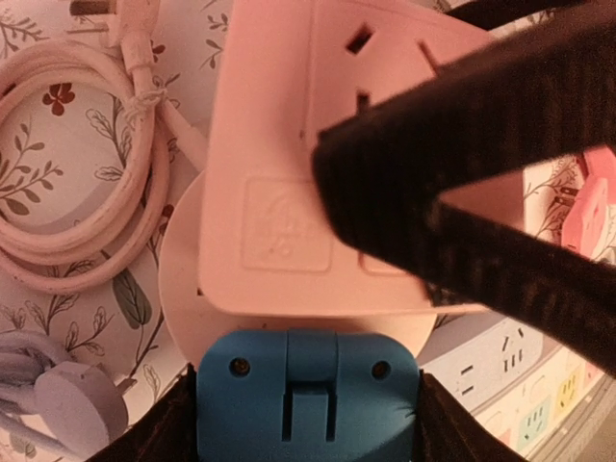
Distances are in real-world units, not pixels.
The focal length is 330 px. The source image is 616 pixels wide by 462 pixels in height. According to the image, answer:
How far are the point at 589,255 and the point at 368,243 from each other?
233 mm

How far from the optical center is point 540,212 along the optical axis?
183 millimetres

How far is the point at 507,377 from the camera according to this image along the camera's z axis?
0.465 feet

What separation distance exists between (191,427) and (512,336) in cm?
15.4

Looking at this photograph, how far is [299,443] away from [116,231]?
0.10 metres

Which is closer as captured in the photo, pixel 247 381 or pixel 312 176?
pixel 312 176

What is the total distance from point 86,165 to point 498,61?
0.14 m

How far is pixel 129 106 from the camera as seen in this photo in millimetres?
108

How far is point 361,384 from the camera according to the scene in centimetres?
7.7

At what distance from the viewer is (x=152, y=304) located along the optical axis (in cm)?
12.2

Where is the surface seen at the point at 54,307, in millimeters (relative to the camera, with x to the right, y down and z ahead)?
(-107, 35, 109)

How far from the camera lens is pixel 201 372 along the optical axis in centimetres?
7.7

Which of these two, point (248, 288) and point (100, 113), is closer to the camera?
point (248, 288)

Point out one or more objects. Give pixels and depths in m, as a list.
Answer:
- blue plug (308, 395): 0.076 m

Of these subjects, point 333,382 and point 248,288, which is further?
point 333,382

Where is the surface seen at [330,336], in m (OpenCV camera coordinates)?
(0.007, 0.028, 0.081)

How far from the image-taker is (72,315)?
0.11 metres

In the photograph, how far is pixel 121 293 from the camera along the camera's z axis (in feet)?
0.39
